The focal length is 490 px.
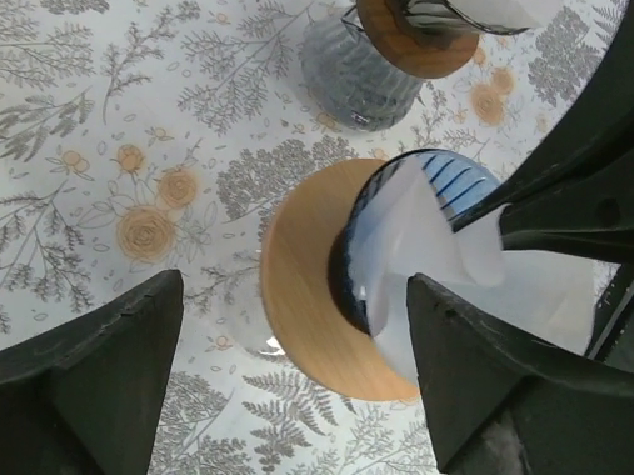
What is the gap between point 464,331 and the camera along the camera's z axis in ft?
0.328

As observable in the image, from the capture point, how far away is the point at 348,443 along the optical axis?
376 millimetres

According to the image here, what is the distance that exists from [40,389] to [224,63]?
36.1 cm

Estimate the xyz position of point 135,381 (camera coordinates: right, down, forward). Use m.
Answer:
(-0.040, 0.032, 0.107)

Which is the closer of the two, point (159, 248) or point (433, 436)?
point (433, 436)

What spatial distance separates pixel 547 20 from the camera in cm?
27.9

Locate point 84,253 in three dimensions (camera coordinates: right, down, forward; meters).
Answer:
(-0.155, 0.010, 0.319)

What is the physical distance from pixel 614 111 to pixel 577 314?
0.351 feet

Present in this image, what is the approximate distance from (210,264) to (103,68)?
0.164 metres

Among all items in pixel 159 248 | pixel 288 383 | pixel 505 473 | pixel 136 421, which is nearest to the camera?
pixel 505 473

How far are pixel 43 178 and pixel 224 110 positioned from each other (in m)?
0.141

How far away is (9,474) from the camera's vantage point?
63 millimetres

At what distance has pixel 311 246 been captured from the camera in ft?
0.756

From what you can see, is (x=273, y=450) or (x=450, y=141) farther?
(x=450, y=141)

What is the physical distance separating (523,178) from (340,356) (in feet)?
0.380

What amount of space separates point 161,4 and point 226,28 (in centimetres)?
5.4

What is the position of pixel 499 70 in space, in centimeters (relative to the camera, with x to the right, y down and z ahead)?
(19.6, -18.0, 52.5)

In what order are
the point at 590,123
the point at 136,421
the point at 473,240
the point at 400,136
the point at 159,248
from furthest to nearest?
the point at 400,136 > the point at 159,248 > the point at 473,240 > the point at 590,123 > the point at 136,421

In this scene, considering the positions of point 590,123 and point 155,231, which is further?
point 155,231

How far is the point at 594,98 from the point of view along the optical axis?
5.00 inches

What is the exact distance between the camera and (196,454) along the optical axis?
32.8 centimetres

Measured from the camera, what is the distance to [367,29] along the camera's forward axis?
12.95 inches

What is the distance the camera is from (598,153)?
0.130 metres
